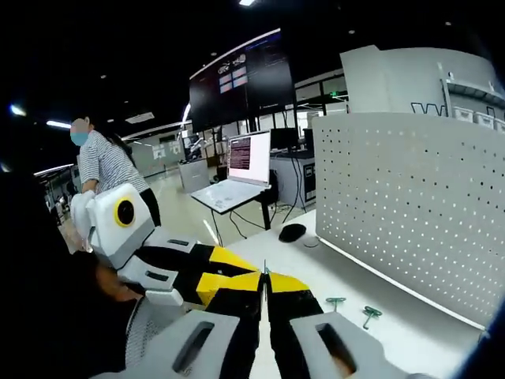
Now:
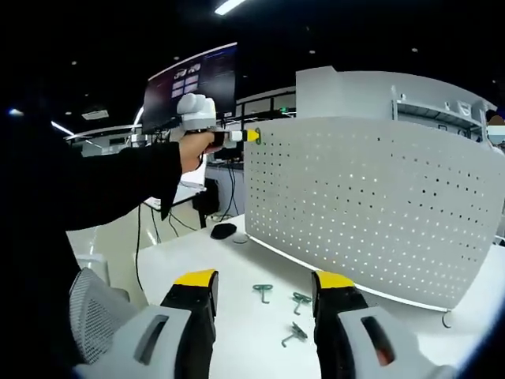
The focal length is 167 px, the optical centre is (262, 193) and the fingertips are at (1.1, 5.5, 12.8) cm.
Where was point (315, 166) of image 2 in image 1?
[379, 167]
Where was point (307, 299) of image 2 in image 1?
[377, 313]
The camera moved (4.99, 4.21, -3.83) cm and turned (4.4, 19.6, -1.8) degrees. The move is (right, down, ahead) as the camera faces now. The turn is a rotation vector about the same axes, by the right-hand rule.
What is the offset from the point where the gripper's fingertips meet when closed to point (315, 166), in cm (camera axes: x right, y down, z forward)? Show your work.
Match in image 1: (379, 167)
Lens distortion: too large to triangulate
Depth ≈ 34.6 cm
Right of the camera ≈ 11.4 cm
Down from the camera ≈ -5.8 cm
From the fingertips = (right, down, depth) − fingertips = (11.4, -5.8, 34.6) − (1.1, 5.5, 12.8) = (10.3, -11.3, 21.8) cm
Would closing now pinch that exact spot? no
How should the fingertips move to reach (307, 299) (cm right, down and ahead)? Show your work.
Match in image 1: (377, 313)
Lens distortion: too large to triangulate
Depth ≈ 28.8 cm
Right of the camera ≈ 9.3 cm
Down from the camera ≈ 22.0 cm
From the fingertips = (right, down, depth) − fingertips = (9.3, 22.0, 28.8) − (1.1, 5.5, 12.8) = (8.2, 16.5, 16.0) cm
Would closing now pinch that exact spot? no
